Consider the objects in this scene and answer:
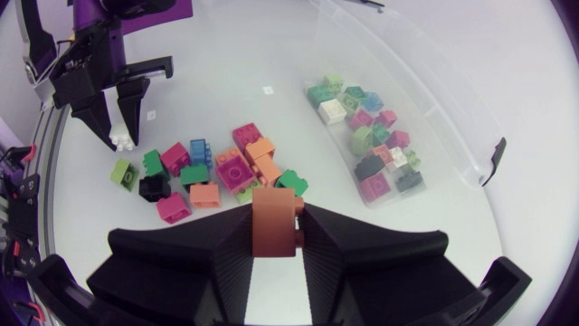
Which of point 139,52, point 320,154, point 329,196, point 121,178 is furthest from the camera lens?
point 139,52

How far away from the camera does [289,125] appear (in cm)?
30.8

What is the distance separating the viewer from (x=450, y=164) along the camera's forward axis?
4.69 inches

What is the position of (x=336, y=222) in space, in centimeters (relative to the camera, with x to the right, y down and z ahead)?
(1.9, 2.4, 6.7)

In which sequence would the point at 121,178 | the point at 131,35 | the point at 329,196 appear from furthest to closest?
the point at 131,35
the point at 329,196
the point at 121,178

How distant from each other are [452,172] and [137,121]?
1.016ft

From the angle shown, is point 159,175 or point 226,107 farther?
point 226,107

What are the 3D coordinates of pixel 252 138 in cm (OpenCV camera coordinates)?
(-3.6, -1.9, 26.2)

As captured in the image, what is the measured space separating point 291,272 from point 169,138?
23.8 cm

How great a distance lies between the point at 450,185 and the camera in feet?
1.029

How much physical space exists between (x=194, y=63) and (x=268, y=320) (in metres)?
0.427

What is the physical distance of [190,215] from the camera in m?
0.217

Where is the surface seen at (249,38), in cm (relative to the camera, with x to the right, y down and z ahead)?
(-7.4, -26.4, 42.0)

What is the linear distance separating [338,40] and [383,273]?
239mm

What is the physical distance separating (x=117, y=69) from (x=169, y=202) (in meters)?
0.151

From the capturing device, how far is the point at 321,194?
0.857 feet

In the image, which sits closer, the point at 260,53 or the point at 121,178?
the point at 121,178

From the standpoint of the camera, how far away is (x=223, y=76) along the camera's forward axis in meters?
0.339

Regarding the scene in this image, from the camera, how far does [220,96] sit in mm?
314

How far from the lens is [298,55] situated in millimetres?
412

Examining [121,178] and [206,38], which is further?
[206,38]

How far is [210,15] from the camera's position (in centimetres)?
46.7

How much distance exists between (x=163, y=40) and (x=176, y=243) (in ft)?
1.705
